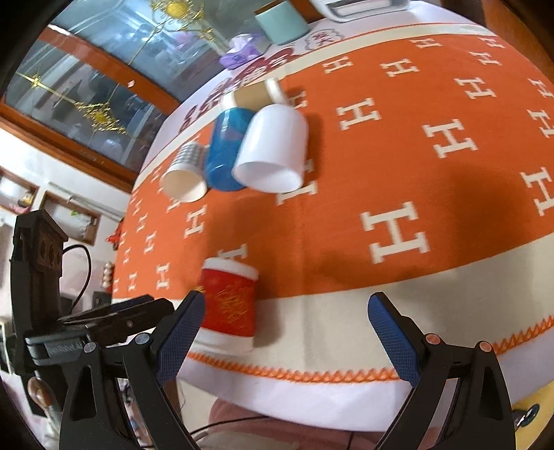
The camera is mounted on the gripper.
### Distance between pixel column 179, row 209 and pixel column 230, row 173 please
Answer in centimetres. Number only.
17.8

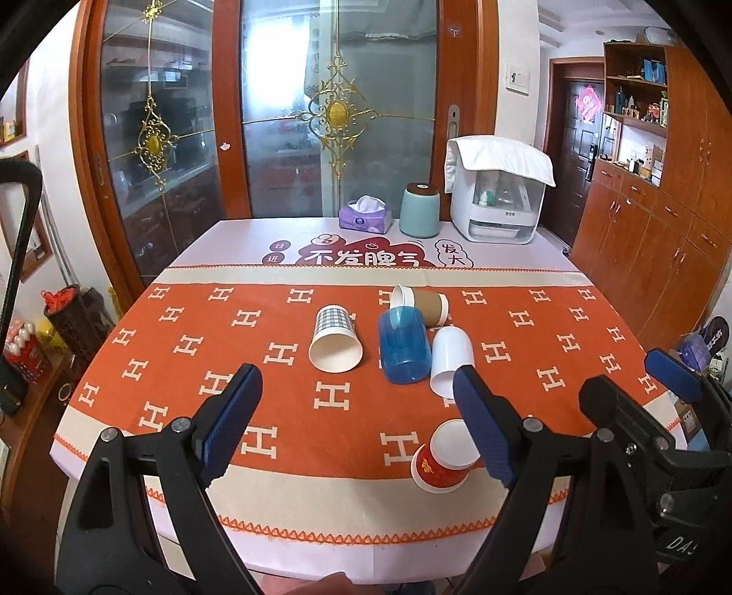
### Distance between pixel column 409, row 231 and pixel column 359, row 503 please
Answer in centimetres. Number only.
67.7

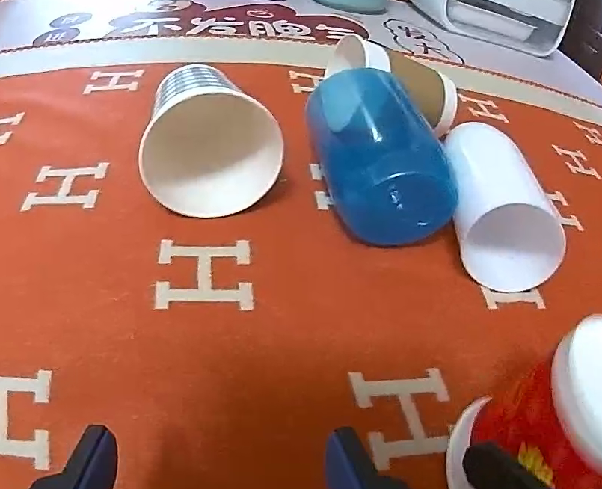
### Distance between pixel column 473, row 157 and pixel column 140, row 310 please
Answer in centimetres. Number only.
19.6

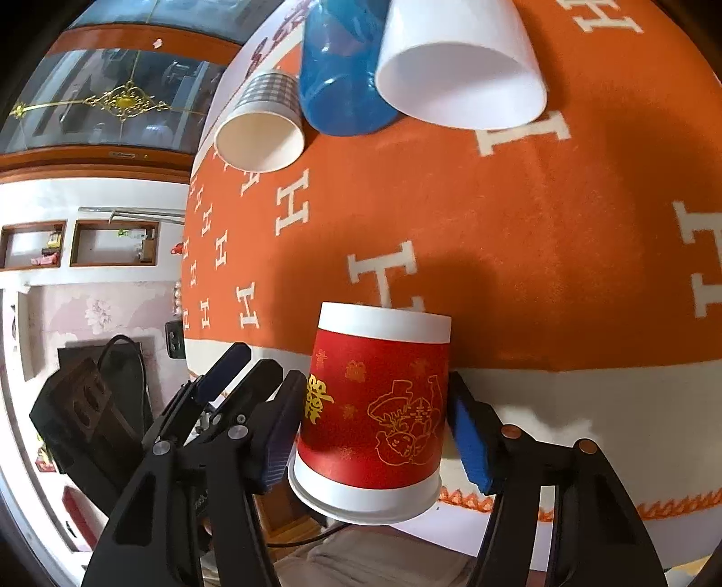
### Distance between pixel column 314, row 478 and pixel column 511, row 235 please
Answer in centimetres. Number only.
12.4

